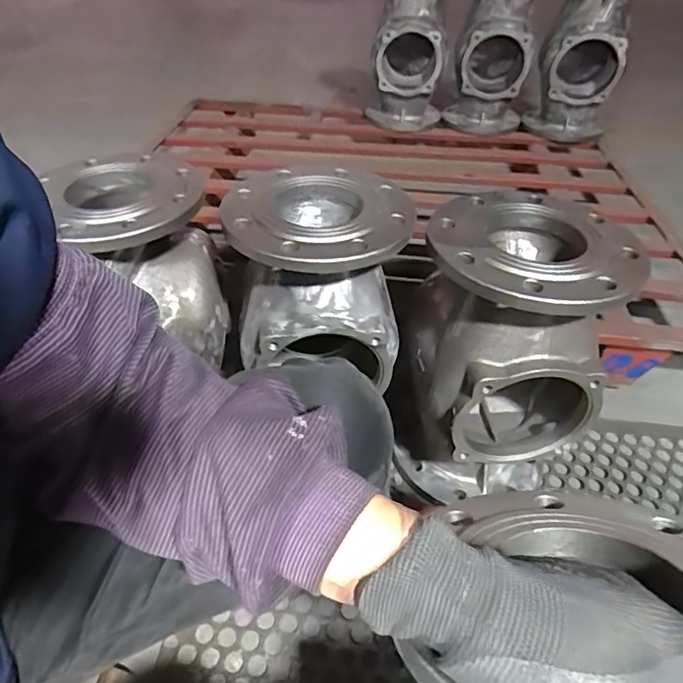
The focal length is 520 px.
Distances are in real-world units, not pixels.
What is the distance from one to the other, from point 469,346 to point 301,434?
0.359 m

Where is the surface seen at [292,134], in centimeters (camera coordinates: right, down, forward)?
(-15.1, -63.7, 156.9)

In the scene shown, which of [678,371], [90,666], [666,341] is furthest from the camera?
[678,371]

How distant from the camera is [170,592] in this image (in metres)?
0.317

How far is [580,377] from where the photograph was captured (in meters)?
0.543

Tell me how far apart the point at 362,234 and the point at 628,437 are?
22.28 inches

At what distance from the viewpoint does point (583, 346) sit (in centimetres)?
54.8

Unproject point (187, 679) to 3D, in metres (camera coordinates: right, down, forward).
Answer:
(-0.166, 0.362, 0.553)

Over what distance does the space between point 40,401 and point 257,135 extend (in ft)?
5.164

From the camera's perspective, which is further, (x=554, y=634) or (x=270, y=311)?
(x=270, y=311)

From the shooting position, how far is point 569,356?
553 mm

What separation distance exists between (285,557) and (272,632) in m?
0.440

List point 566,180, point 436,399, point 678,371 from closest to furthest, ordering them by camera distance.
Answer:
point 436,399 → point 678,371 → point 566,180

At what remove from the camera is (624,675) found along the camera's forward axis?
18.6cm

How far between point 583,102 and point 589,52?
121 millimetres

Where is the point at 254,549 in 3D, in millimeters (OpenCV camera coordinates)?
(-36, 85, 213)

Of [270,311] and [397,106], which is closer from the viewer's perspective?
[270,311]

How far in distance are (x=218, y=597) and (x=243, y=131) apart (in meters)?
1.544

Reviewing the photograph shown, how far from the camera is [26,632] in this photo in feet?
0.989

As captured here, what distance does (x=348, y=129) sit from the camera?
1.619 metres

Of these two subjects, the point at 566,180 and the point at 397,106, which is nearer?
the point at 566,180

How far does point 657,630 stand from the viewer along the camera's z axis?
198 mm

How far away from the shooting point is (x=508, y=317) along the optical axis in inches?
20.67
